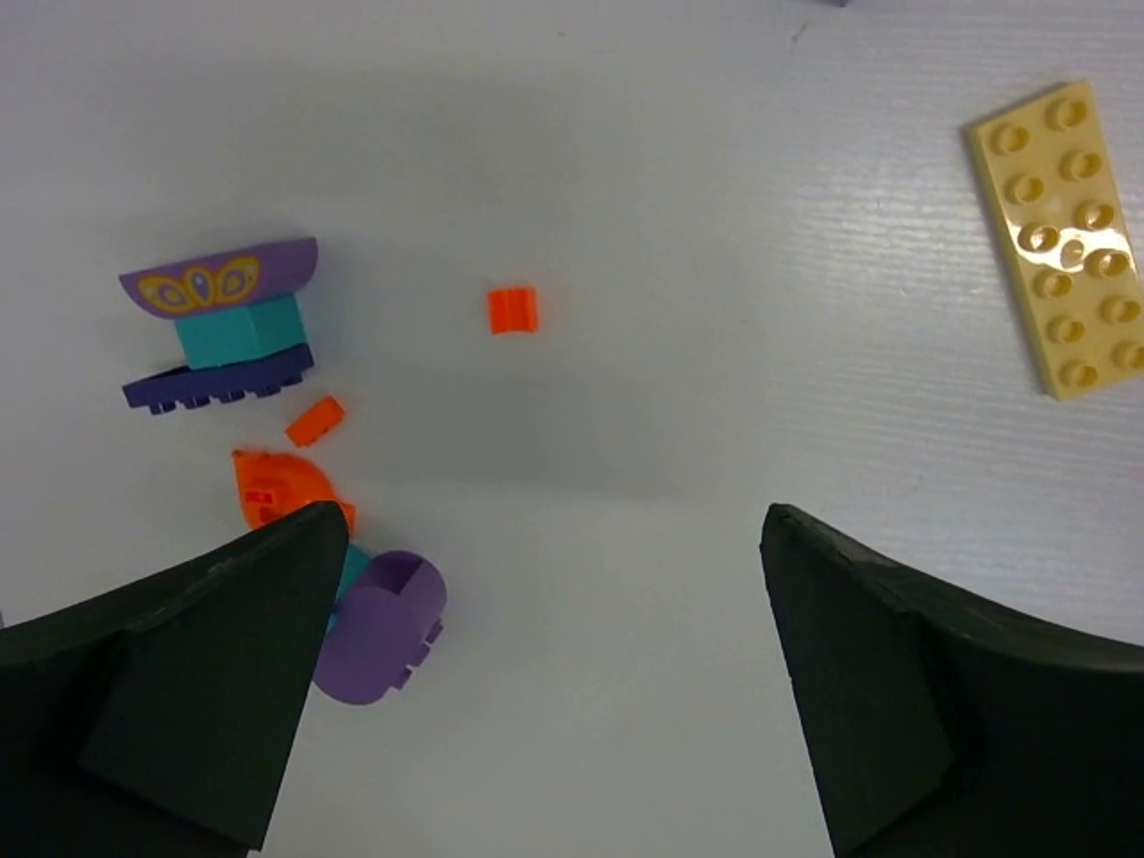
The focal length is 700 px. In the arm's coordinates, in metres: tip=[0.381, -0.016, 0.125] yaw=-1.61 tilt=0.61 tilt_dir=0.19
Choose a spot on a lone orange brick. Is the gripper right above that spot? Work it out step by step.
Lone orange brick: at (513, 310)
Spot straight below the gripper: (614, 389)
Gap right in the picture: about -0.036 m
Gap up in the picture: about 0.030 m
Picture right, in the arm's axes = (cos(yaw), sin(yaw)) = (cos(-1.61), sin(-1.61)) = (-0.039, -0.999)
Picture up, in the arm's axes = (-sin(yaw), cos(yaw)) = (0.999, -0.039)
Move = gap right * picture right + gap up * picture up = -0.036 * (-0.039, -0.999) + 0.030 * (0.999, -0.039) = (0.031, 0.035) m
New position = tip + move = (0.381, -0.016) + (0.031, 0.035) = (0.412, 0.019) m
Length of the move = sqrt(0.031^2 + 0.035^2) = 0.047 m
Lined up (within 0.02 m)? 0.047 >= 0.02, so no
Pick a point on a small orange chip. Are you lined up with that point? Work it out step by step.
Small orange chip: at (315, 420)
Spot straight below the gripper: (614, 389)
Gap right in the picture: about -0.121 m
Gap up in the picture: about -0.016 m
Picture right, in the arm's axes = (cos(yaw), sin(yaw)) = (cos(-1.61), sin(-1.61)) = (-0.039, -0.999)
Picture up, in the arm's axes = (-sin(yaw), cos(yaw)) = (0.999, -0.039)
Move = gap right * picture right + gap up * picture up = -0.121 * (-0.039, -0.999) + (-0.016) * (0.999, -0.039) = (-0.011, 0.122) m
New position = tip + move = (0.381, -0.016) + (-0.011, 0.122) = (0.370, 0.106) m
Length of the move = sqrt((-0.011)^2 + 0.122^2) = 0.122 m
Lined up (within 0.02 m)? 0.122 >= 0.02, so no
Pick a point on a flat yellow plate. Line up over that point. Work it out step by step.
Flat yellow plate: at (1068, 242)
Spot straight below the gripper: (614, 389)
Gap right in the picture: about 0.145 m
Gap up in the picture: about 0.055 m
Picture right, in the arm's axes = (cos(yaw), sin(yaw)) = (cos(-1.61), sin(-1.61)) = (-0.039, -0.999)
Picture up, in the arm's axes = (-sin(yaw), cos(yaw)) = (0.999, -0.039)
Move = gap right * picture right + gap up * picture up = 0.145 * (-0.039, -0.999) + 0.055 * (0.999, -0.039) = (0.049, -0.147) m
New position = tip + move = (0.381, -0.016) + (0.049, -0.147) = (0.430, -0.163) m
Length of the move = sqrt(0.049^2 + (-0.147)^2) = 0.155 m
Lined up before the move (within 0.02 m)? 0.155 >= 0.02, so no
